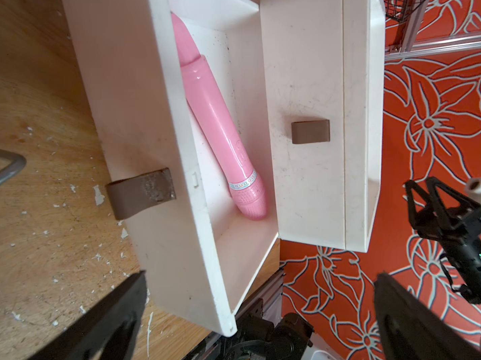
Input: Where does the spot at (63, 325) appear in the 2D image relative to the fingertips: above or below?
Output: In the 2D image, the spot at (63, 325) is below the fingertips.
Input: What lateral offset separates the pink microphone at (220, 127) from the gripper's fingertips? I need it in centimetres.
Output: Around 3.6 centimetres to the left.
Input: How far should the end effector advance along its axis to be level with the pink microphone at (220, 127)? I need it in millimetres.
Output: The pink microphone at (220, 127) is 157 millimetres ahead.
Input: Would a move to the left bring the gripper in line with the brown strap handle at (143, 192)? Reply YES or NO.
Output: YES
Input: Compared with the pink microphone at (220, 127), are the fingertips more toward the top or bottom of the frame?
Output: The fingertips are nearer the bottom of the frame than the pink microphone at (220, 127).
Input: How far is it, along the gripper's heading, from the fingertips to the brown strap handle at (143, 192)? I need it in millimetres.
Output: The brown strap handle at (143, 192) is 49 millimetres ahead.
